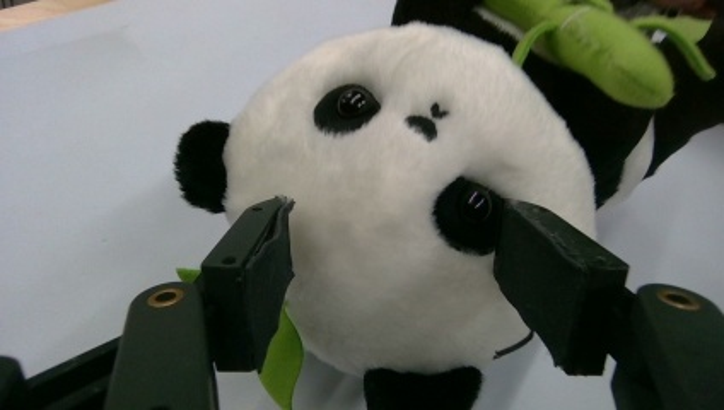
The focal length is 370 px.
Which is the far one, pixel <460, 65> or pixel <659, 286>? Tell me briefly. It's pixel <460, 65>.
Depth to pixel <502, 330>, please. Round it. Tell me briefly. It's roughly 0.11 meters from the lens.
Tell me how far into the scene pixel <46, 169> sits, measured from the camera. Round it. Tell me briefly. Roughly 0.19 meters.
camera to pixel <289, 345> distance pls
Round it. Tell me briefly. Estimated at 0.13 meters.
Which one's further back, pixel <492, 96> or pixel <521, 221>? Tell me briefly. Pixel <492, 96>, by depth.
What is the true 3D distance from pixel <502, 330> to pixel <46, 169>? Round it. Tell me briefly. The distance is about 0.23 meters.
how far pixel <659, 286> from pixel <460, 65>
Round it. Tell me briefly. Around 0.08 meters.
